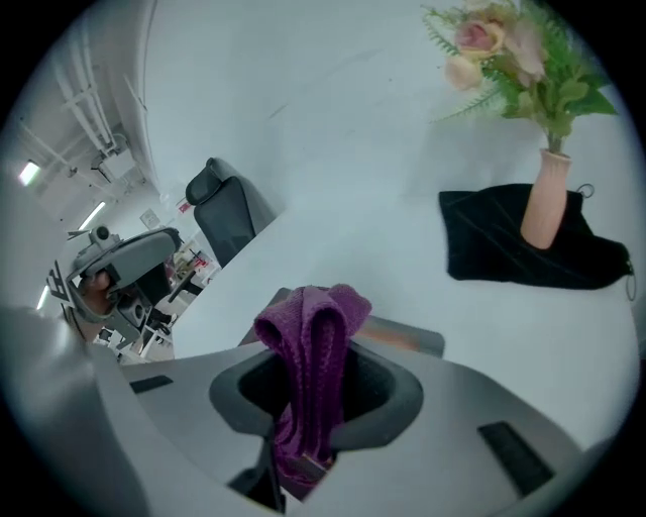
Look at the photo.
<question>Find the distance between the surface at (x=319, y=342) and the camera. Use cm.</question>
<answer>8.0</answer>
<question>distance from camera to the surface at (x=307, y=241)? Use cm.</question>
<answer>34.8</answer>
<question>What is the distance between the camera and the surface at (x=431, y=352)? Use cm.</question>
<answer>11.1</answer>
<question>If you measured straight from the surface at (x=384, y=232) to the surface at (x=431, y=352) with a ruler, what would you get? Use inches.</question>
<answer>8.1</answer>
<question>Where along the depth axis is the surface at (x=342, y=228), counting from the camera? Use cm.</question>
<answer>32.7</answer>
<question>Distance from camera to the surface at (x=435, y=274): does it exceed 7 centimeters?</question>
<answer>yes</answer>
